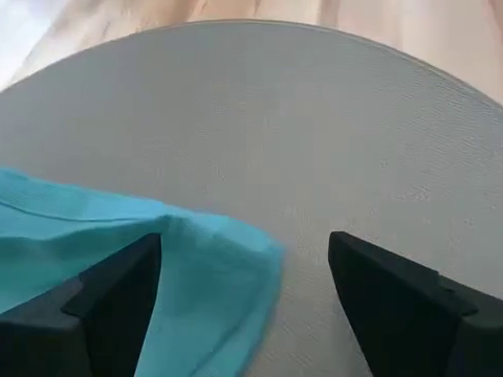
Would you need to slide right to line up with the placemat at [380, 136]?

yes

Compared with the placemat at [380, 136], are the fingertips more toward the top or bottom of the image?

bottom

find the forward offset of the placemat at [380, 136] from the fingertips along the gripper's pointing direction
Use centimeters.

roughly 5.1 centimeters

